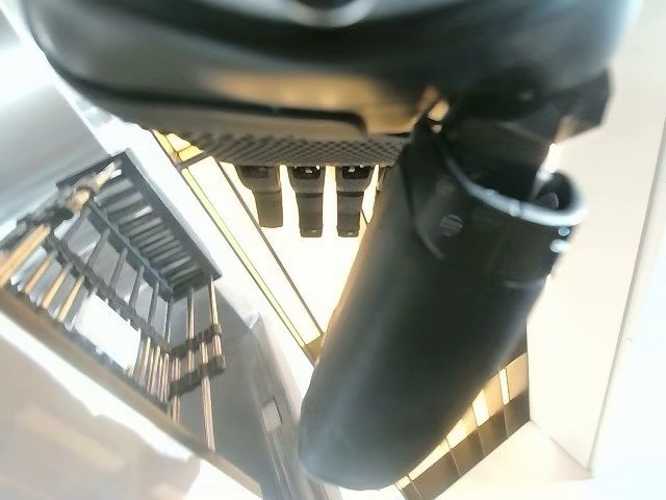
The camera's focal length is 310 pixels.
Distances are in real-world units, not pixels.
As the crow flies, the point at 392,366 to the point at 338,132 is 0.049 metres.
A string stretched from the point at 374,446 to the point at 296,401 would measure 0.415 metres.
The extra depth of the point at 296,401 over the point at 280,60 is 0.413 metres.
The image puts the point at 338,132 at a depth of 0.062 metres.
